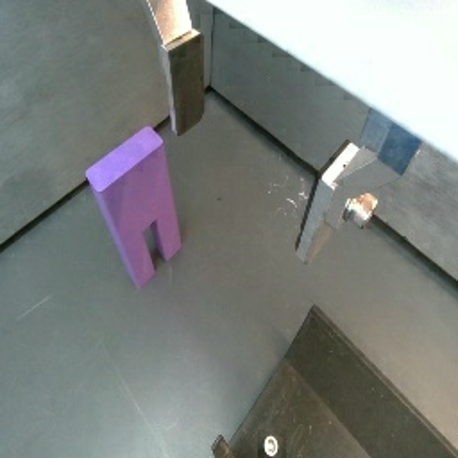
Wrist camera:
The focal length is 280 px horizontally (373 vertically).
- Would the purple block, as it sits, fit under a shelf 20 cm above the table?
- yes
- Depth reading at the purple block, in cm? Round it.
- 20 cm
